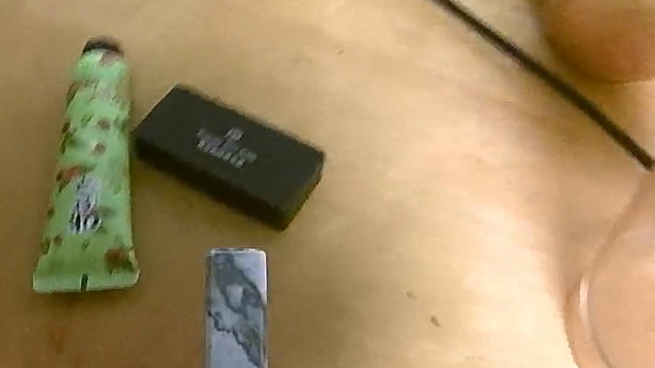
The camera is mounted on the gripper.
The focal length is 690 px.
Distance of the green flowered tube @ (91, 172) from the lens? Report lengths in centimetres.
Looks like 24.6 cm.
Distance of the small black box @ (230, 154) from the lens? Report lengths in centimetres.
Looks like 25.1 cm.
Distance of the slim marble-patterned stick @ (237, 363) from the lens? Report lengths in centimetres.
Looks like 12.3 cm.
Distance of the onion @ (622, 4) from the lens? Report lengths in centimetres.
Looks like 24.4 cm.
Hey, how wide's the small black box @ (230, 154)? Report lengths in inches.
I'd estimate 1.4 in.
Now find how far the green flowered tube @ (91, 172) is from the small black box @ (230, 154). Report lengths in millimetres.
Estimated: 52 mm.
